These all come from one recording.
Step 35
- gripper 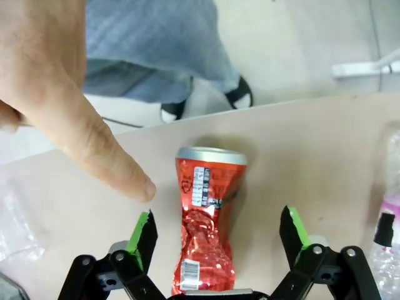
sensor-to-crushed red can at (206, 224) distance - 0.13 m
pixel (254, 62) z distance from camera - 0.89 m
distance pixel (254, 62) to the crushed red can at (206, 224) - 0.90 m
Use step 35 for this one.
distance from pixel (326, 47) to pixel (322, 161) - 0.92 m
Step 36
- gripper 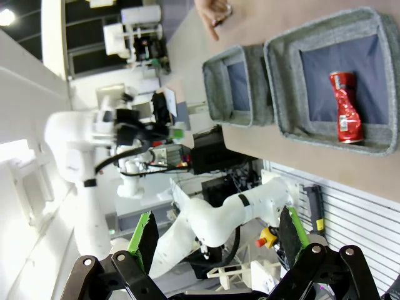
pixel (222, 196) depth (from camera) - 3.01 m
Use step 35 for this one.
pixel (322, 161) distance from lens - 0.16 m
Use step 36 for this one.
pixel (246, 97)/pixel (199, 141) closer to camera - Pixel (246, 97)
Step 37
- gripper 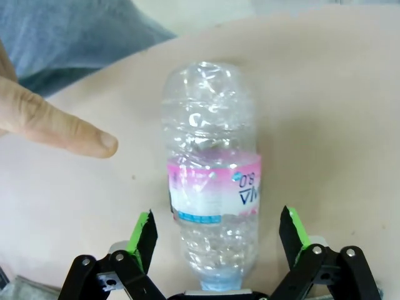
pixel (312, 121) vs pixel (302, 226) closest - Pixel (302, 226)
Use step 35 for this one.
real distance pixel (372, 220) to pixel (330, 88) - 0.85 m
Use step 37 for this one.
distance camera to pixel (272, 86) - 0.14 m
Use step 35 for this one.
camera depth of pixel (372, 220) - 0.15 m
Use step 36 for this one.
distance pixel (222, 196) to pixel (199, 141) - 1.21 m
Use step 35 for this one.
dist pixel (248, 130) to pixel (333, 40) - 0.96 m
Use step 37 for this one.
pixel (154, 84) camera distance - 0.16 m
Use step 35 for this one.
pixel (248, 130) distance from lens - 0.17 m
